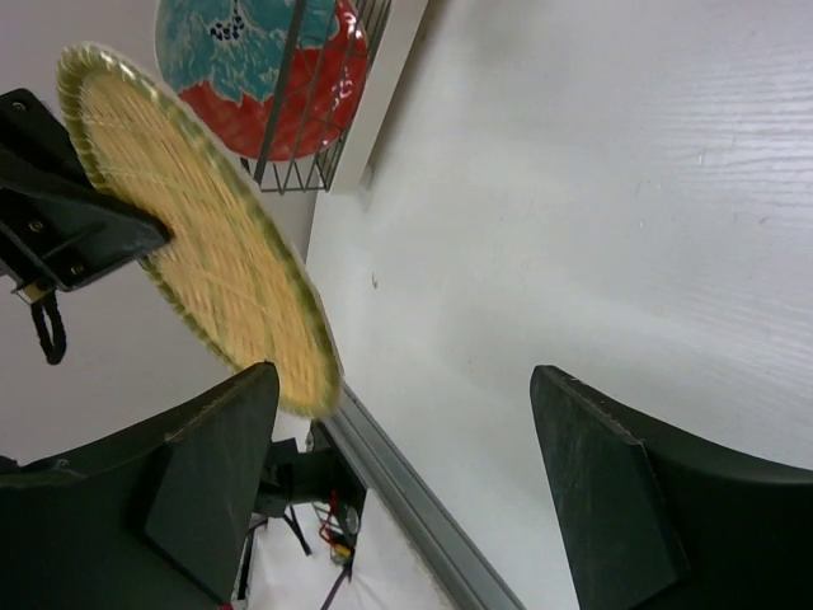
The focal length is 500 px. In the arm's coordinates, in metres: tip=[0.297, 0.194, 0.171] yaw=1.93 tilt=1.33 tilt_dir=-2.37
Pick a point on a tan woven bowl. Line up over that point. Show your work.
Tan woven bowl: at (226, 272)
Where the gripper would land: (720, 389)
Error right in the picture ≈ -0.106 m
Error up in the picture ≈ 0.055 m
Picture right, in the arm's axes = (cos(yaw), sin(yaw)) = (cos(1.93), sin(1.93)) = (-0.352, 0.936)
Picture up, in the arm's axes = (-sin(yaw), cos(yaw)) = (-0.936, -0.352)
Move = error right * picture right + error up * picture up = -0.106 * (-0.352, 0.936) + 0.055 * (-0.936, -0.352) = (-0.014, -0.119) m
Goal = tip + move = (0.297, 0.194) + (-0.014, -0.119) = (0.283, 0.075) m
Distance to move = sqrt((-0.014)^2 + (-0.119)^2) = 0.120 m
Already lined up (within 0.02 m)? 0.120 >= 0.02, so no
